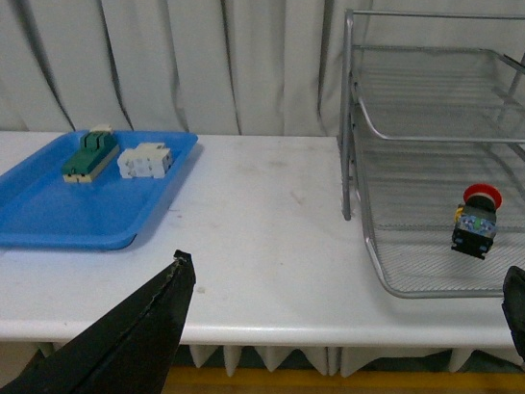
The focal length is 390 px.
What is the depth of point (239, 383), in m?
1.112
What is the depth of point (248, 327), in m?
0.389
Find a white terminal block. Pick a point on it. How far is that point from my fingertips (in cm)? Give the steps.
Where the fingertips would meet: at (341, 262), depth ~ 10.2 cm
White terminal block: at (144, 159), depth ~ 61.4 cm
Ahead = object depth - fingertip depth = 61.4 - 10.2 = 51.2 cm
Right of the fingertips ~ -27.0 cm
Down from the fingertips ~ -5.7 cm
Distance = sqrt(ahead**2 + right**2 + down**2) = sqrt(51.2**2 + (-27.0)**2 + (-5.7)**2) = 58.2 cm
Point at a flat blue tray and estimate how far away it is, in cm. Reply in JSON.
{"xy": [57, 214], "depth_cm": 55.0}
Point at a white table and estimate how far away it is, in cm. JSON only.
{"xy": [260, 224], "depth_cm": 53.5}
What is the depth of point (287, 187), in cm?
61.9
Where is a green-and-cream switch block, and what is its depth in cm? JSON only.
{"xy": [90, 155], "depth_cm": 63.3}
